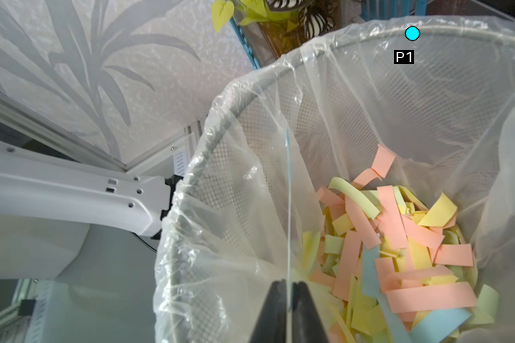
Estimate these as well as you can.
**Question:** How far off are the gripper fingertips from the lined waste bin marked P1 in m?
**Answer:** 0.166

